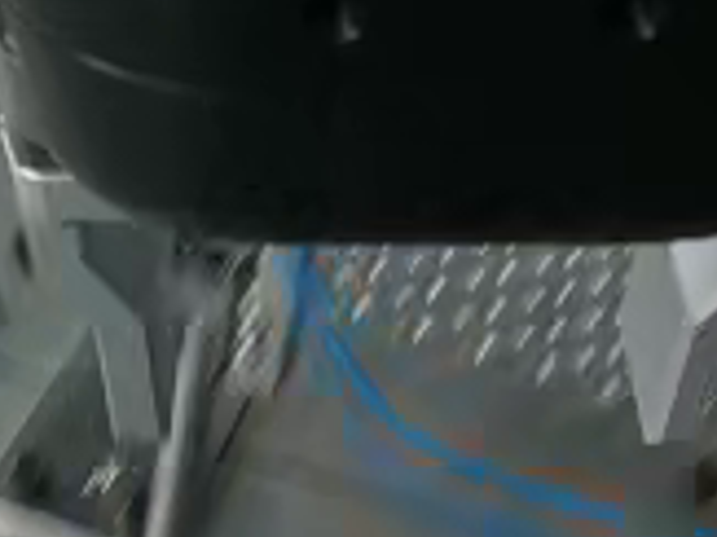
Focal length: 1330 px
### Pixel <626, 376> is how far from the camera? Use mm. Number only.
415

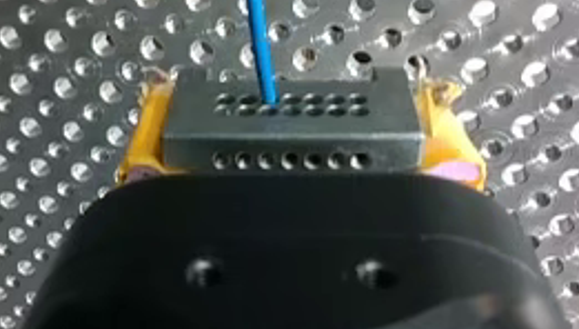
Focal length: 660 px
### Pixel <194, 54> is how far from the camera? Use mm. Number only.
254

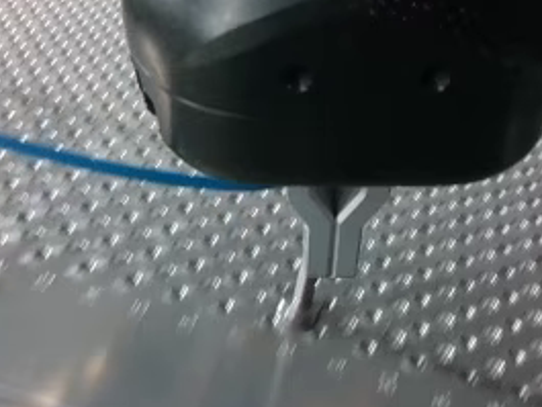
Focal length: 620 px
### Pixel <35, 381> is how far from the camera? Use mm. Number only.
208

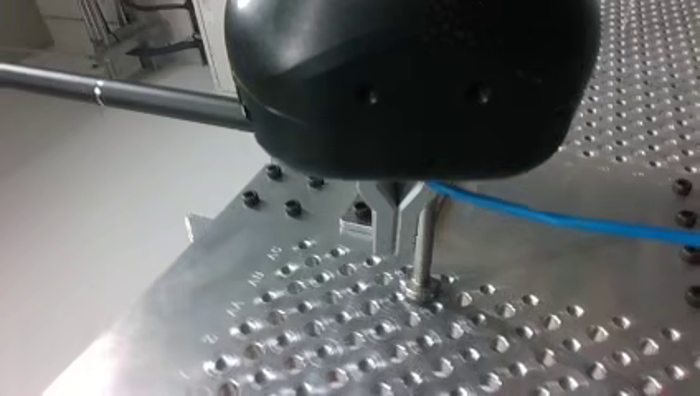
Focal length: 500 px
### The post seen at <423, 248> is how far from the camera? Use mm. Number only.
226

